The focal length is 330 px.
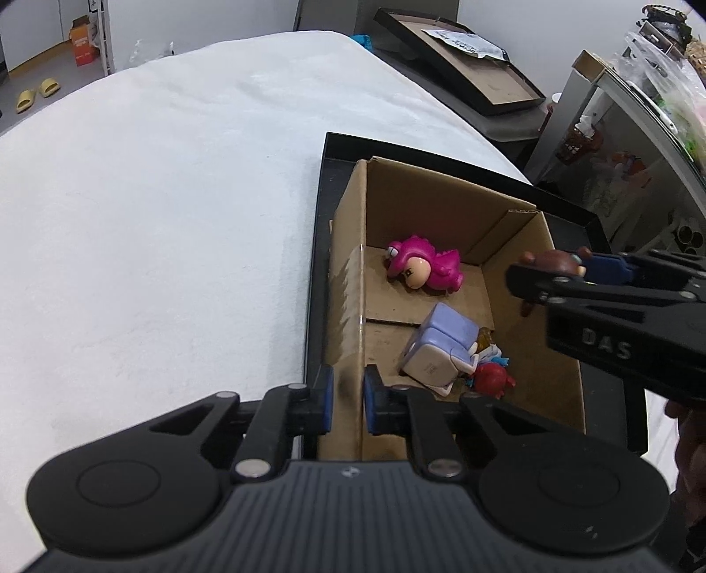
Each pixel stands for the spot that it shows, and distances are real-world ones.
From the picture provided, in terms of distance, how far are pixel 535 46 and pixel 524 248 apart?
838 millimetres

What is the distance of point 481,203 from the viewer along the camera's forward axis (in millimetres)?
225

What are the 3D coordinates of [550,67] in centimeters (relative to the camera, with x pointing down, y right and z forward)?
(-62.4, 54.9, 60.7)

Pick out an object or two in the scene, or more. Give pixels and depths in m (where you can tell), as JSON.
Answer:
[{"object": "open cardboard box", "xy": [441, 206], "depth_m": 0.234}, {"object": "brown-haired doll", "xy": [556, 262], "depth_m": 0.144}, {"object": "lilac block", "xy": [441, 347], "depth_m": 0.205}, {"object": "small red toy", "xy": [489, 379], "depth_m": 0.218}, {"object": "black tray", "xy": [318, 246]}]

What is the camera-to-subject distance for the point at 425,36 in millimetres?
580

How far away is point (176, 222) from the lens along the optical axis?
0.841 ft

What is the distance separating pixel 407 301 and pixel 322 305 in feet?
0.23

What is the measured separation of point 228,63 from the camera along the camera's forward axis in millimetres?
396

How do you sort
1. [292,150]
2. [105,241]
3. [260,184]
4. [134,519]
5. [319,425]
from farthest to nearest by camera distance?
1. [292,150]
2. [260,184]
3. [105,241]
4. [319,425]
5. [134,519]

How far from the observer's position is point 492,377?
0.22 meters

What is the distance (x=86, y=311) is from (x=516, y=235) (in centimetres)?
35.9

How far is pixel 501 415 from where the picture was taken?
3.27 inches

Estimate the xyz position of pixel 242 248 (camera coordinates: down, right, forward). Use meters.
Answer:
(-0.038, -0.089, 0.261)

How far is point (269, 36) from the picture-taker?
0.47m

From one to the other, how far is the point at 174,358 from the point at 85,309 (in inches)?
3.72

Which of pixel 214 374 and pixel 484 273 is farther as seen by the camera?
pixel 484 273

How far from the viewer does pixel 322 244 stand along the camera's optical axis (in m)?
0.27

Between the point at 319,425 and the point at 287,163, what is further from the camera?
the point at 287,163
